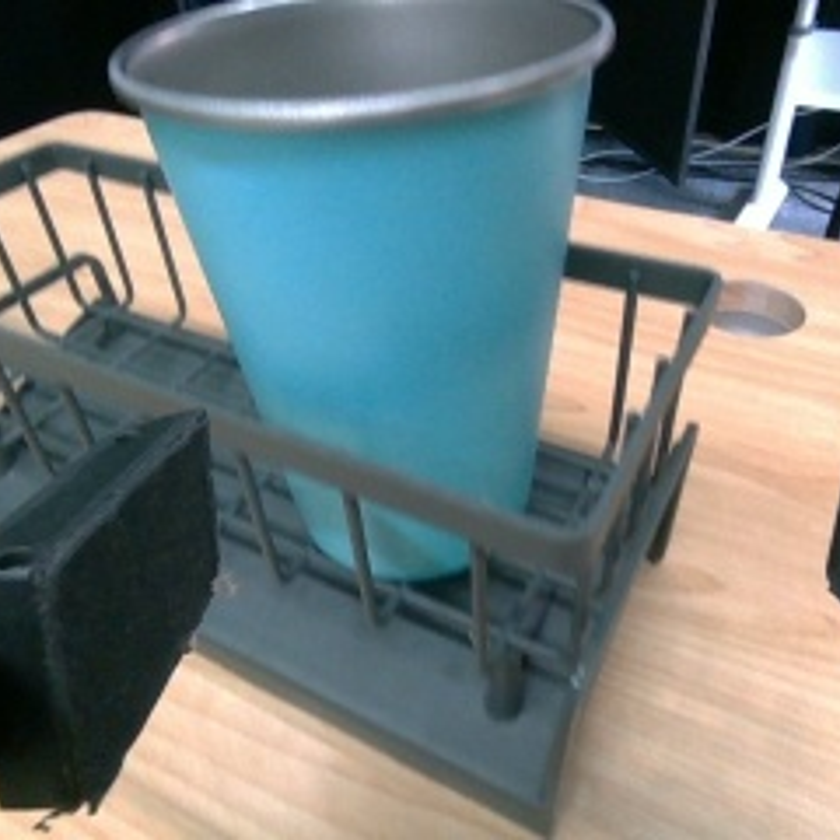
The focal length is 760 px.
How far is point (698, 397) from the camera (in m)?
0.30
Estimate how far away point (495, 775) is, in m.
0.17
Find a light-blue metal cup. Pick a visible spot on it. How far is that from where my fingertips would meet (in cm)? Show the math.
Where the fingertips would meet: pixel (507, 463), depth ~ 11.2 cm
Light-blue metal cup: pixel (362, 124), depth ~ 10.0 cm
Ahead = object depth - fingertip depth = 10.0 - 11.2 = -1.2 cm
Right of the fingertips ~ -2.0 cm
Down from the fingertips ~ -4.5 cm
Total distance = sqrt(ahead**2 + right**2 + down**2) = sqrt((-1.2)**2 + (-2.0)**2 + (-4.5)**2) = 5.1 cm
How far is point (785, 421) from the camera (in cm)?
28.8
